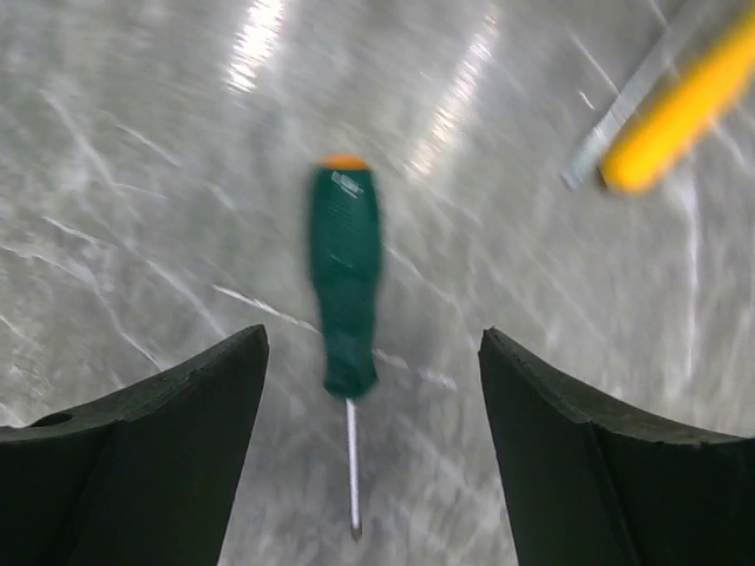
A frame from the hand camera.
> Could the gripper sweep through the whole right half of the photo and hit the yellow handle?
Yes
> Suppose the yellow handle is slid to the left in the camera's view while the gripper stays still. Relative to the gripper, is the yellow handle moving toward it or away from it?
Toward it
